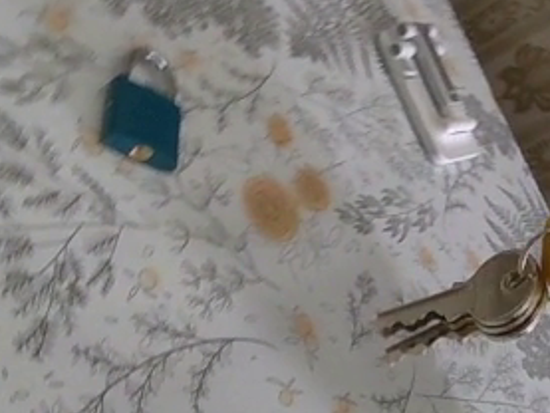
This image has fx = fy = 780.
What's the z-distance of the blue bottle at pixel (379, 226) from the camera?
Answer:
Not in view
Distance from camera: which is greater, the silver fitting at pixel (425, 92) or point (18, 302)?
Answer:
The silver fitting at pixel (425, 92)
Estimate the distance between the camera and the blue padlock at pixel (141, 124).
Answer:
36.4 cm
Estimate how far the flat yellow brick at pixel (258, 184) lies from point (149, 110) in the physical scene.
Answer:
Not in this picture
Tell me if point (82, 94) is nearer to the camera than 80 cm. Yes or no?
Answer:
Yes
